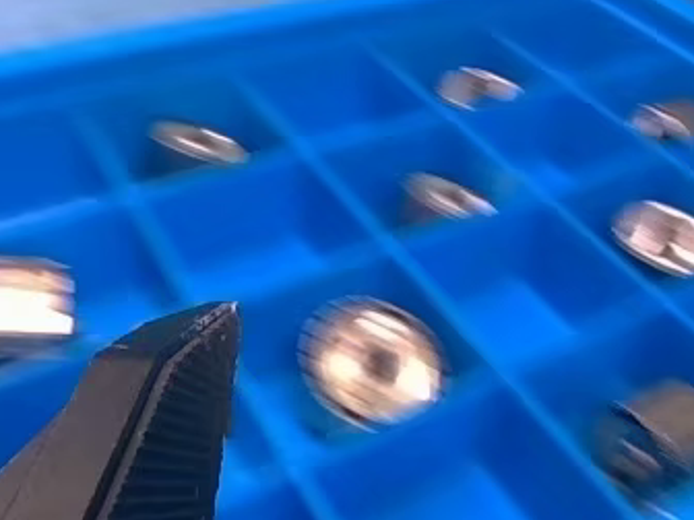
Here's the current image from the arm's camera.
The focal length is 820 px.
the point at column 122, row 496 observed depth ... 68 millimeters
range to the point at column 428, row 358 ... 221 millimeters
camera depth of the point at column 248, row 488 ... 178 millimeters
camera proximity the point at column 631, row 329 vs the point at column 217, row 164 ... the point at column 631, row 329
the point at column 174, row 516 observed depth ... 79 millimeters
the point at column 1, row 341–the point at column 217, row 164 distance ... 91 millimeters
